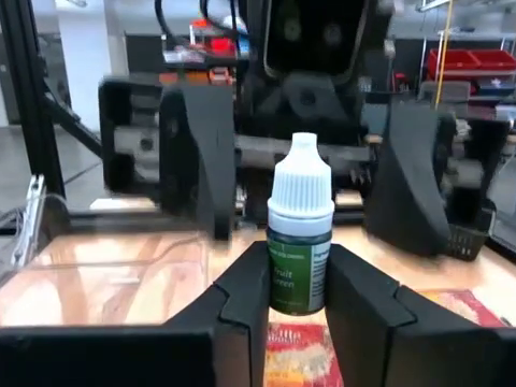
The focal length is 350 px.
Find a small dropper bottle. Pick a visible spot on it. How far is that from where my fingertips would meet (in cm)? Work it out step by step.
Where the fingertips would meet: pixel (293, 254), depth ≈ 10.9 cm
Small dropper bottle: pixel (299, 203), depth ≈ 9.1 cm
Ahead = object depth − fingertip depth = 9.1 − 10.9 = -1.8 cm
Right of the fingertips ≈ 0.0 cm
Down from the fingertips ≈ -1.6 cm
Total distance = √(ahead² + right² + down²) = √((-1.8)² + 0.0² + (-1.6)²) = 2.4 cm
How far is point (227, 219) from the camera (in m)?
0.095
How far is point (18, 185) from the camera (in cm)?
322.9
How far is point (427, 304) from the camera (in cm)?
6.5
